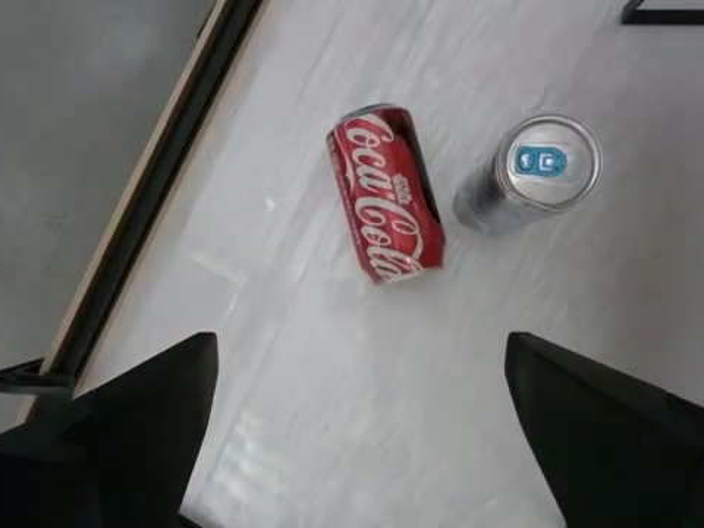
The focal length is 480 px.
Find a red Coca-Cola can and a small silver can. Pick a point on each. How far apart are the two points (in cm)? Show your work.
Red Coca-Cola can: at (389, 203), depth ≈ 32.2 cm
Small silver can: at (539, 178), depth ≈ 24.5 cm
Offset across the image ≈ 6.6 cm
Depth offset = 32.2 − 24.5 = 7.7 cm
Distance = √(offset across the image² + depth offset²) = √(6.6² + 7.7²) = 10.1 cm
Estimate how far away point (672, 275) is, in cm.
35.8
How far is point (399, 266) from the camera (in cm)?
32.5
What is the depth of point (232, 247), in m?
0.406
